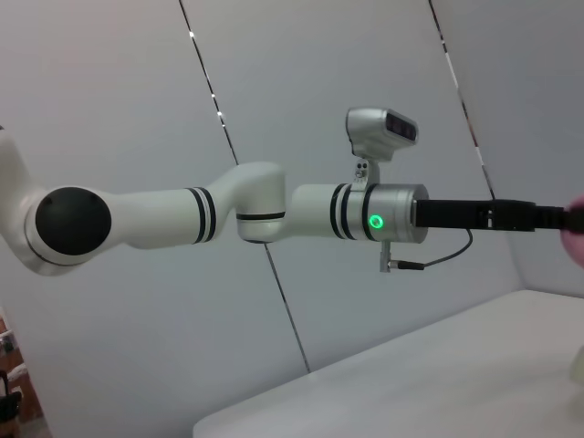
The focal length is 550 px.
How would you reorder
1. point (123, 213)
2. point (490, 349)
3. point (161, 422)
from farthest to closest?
1. point (161, 422)
2. point (490, 349)
3. point (123, 213)

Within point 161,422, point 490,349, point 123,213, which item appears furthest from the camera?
point 161,422

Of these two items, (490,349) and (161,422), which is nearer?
(490,349)

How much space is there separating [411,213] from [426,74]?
0.49 meters

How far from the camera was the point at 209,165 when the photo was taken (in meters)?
0.89

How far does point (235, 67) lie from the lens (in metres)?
0.90

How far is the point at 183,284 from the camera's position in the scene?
893mm

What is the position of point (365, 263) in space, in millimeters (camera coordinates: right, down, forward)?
(115, 74, 943)

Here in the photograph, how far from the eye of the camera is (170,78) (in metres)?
0.88

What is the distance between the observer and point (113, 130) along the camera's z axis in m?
0.86

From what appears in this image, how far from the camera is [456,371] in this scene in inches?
28.29

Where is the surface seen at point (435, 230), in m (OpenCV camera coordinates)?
(0.239, 0.018, 0.961)

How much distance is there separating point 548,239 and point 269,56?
531mm

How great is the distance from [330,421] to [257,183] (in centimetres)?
32.3

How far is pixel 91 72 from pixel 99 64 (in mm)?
18

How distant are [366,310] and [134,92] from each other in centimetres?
52.0

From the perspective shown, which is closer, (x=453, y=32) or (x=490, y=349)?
(x=490, y=349)

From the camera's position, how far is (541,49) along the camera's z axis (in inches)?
28.84

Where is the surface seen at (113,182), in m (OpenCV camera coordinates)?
(-0.288, -0.058, 0.867)

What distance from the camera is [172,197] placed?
53.9cm

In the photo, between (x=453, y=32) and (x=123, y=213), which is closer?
(x=123, y=213)

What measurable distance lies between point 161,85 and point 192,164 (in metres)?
0.13

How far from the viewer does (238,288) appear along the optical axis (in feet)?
2.98
